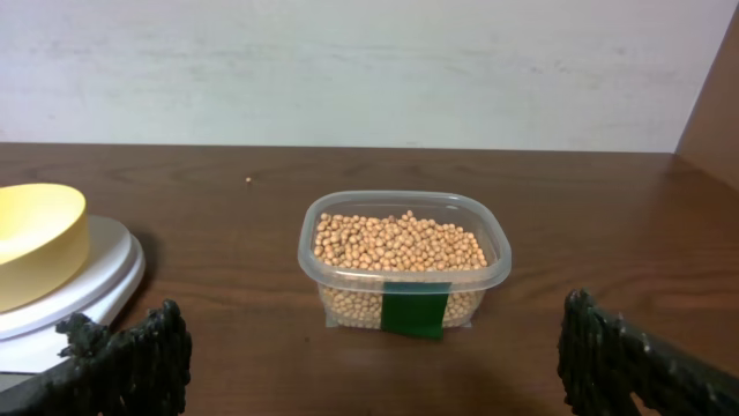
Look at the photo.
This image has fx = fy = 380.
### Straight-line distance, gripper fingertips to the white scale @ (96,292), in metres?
0.276 m.

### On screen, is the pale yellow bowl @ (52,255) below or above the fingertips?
The pale yellow bowl @ (52,255) appears above the fingertips in the photo.

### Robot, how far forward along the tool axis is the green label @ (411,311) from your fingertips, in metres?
Around 0.144 m to go.

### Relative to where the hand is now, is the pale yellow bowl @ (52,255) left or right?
Pretty sure it's left.

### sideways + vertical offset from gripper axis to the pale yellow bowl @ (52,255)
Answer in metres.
It's 0.217 m left and 0.066 m down.

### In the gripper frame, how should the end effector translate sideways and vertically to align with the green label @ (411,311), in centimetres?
You'd move 3.2 cm right and 11.1 cm down.

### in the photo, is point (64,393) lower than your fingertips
Yes.

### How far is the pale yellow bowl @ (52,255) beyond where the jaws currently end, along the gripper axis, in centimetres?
Approximately 14.5 cm.

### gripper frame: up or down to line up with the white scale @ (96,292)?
It's down.

